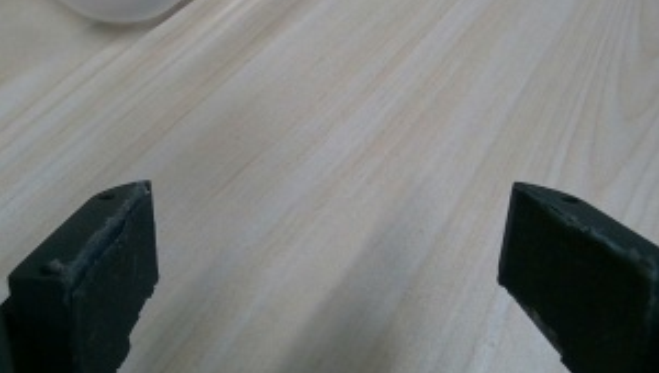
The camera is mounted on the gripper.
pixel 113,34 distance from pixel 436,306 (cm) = 13
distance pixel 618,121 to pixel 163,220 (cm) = 17
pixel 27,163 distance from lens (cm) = 12
